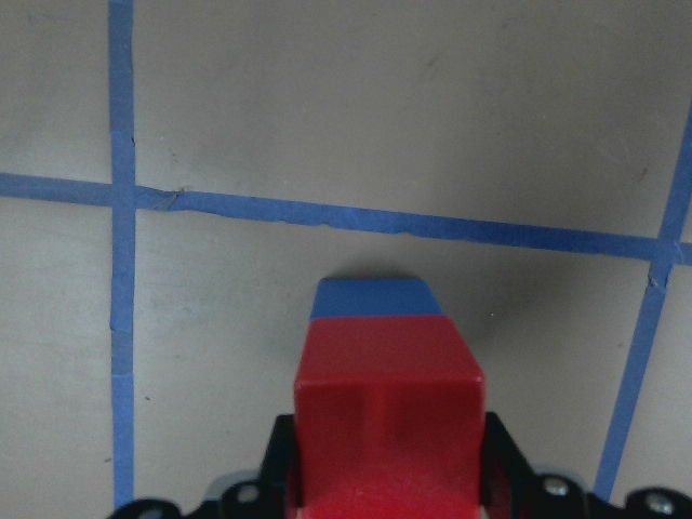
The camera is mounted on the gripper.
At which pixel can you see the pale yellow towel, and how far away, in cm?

can't see any pale yellow towel

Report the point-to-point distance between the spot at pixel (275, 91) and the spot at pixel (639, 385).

21.2 centimeters

